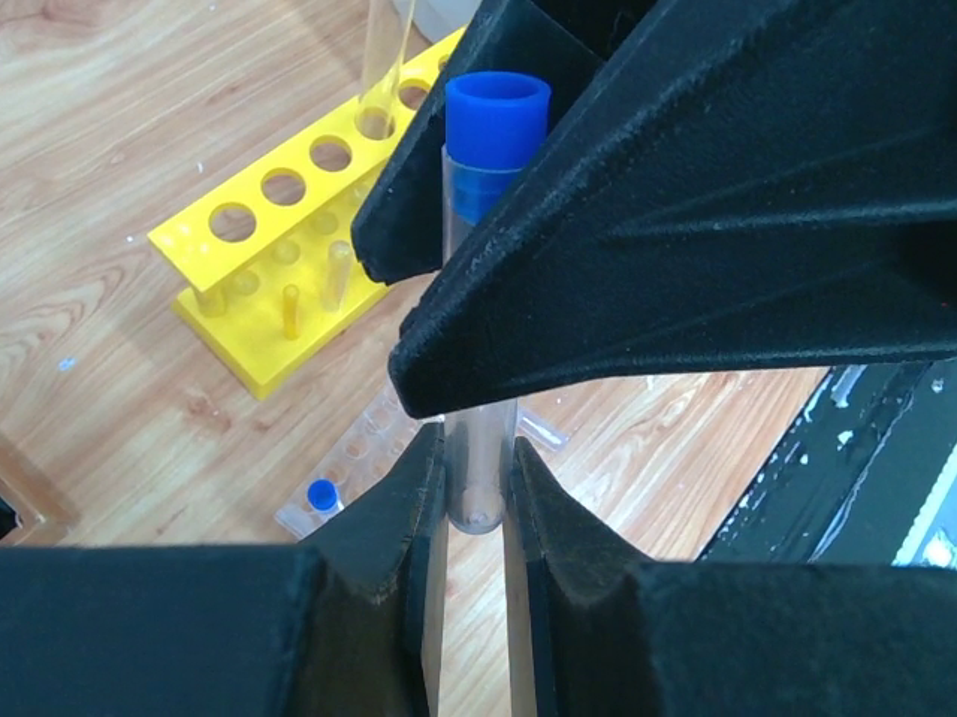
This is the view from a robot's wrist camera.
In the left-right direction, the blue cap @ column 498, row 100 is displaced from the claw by 0.003 m right.
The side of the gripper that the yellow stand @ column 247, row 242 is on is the left.
